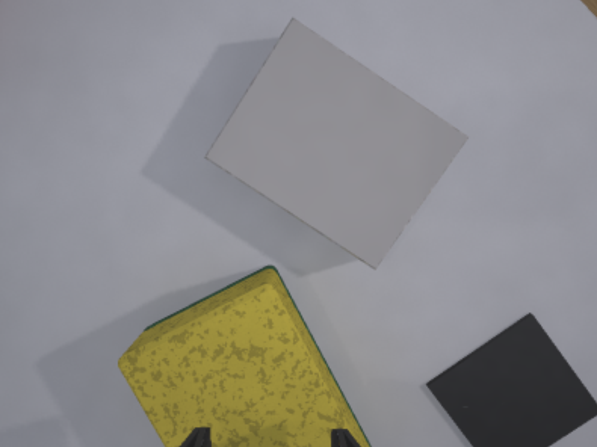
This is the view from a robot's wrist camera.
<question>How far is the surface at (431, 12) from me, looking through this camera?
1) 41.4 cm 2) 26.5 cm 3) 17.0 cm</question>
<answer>3) 17.0 cm</answer>
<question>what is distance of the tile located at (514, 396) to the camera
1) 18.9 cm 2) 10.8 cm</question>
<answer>1) 18.9 cm</answer>
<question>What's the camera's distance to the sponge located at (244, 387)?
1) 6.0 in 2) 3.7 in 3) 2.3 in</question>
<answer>1) 6.0 in</answer>
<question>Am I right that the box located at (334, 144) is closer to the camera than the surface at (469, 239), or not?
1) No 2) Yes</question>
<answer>2) Yes</answer>
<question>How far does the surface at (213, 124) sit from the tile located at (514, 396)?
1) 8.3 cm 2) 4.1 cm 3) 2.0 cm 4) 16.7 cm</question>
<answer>4) 16.7 cm</answer>
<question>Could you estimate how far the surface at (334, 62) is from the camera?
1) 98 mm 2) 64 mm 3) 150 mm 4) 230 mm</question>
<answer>3) 150 mm</answer>
